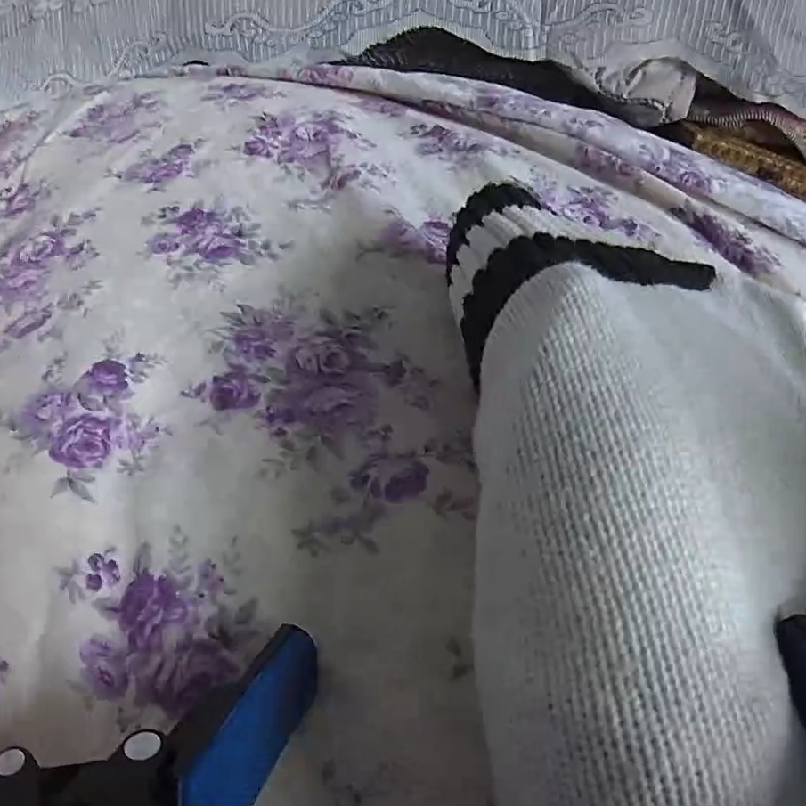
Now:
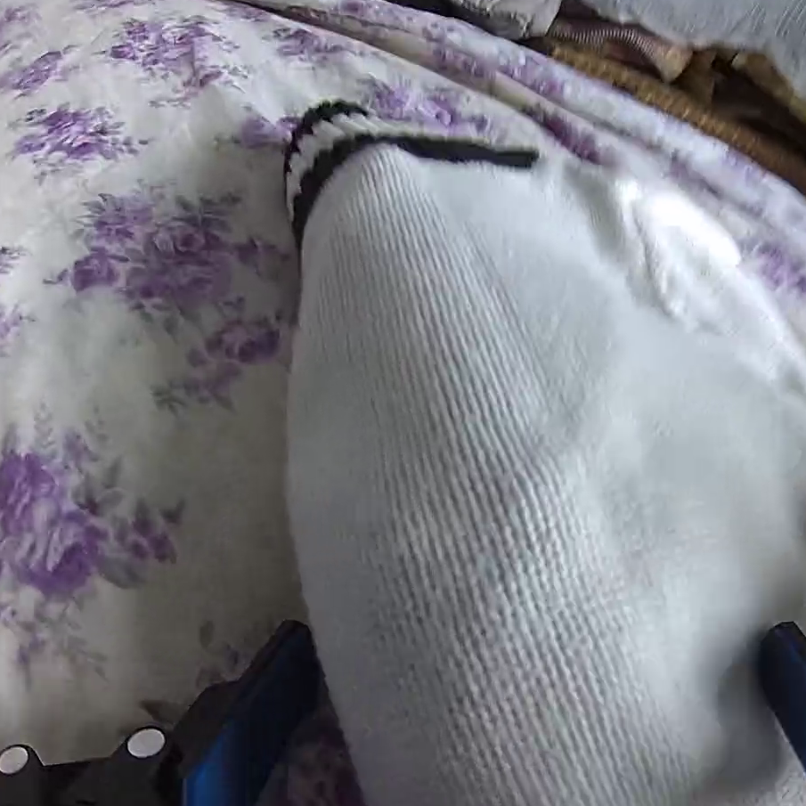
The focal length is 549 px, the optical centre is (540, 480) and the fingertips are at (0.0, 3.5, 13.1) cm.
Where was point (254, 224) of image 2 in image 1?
[401, 344]
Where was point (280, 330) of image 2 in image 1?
[430, 466]
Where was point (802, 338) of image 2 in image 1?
out of view
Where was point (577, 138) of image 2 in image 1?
[729, 240]
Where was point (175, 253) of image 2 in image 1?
[319, 373]
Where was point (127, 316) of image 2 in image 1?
[268, 443]
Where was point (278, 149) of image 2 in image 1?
[423, 257]
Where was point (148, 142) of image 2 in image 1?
[287, 247]
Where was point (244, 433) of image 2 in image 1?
[389, 580]
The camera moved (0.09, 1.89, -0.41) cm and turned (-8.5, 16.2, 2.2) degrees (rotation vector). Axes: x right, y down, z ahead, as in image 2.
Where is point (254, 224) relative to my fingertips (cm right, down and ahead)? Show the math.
Match in image 1: (401, 344)
Lens distortion: too large to triangulate
Depth by eye ~ 14.8 cm
Right of the camera ~ -9.4 cm
Down from the camera ~ -8.4 cm
From the fingertips = (right, down, depth) - fingertips = (-9.4, -8.4, 14.8) - (0.0, 3.5, 13.1) = (-9.4, -11.9, 1.7) cm
If I closed now, would that point be between the fingertips? no
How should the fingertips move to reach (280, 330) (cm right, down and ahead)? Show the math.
Match in image 1: (430, 466)
Lens distortion: too large to triangulate
Depth by eye ~ 13.5 cm
Right of the camera ~ -7.1 cm
Down from the camera ~ -4.1 cm
From the fingertips = (right, down, depth) - fingertips = (-7.1, -4.1, 13.5) - (0.0, 3.5, 13.1) = (-7.1, -7.6, 0.4) cm
If I closed now, would that point be between the fingertips? no
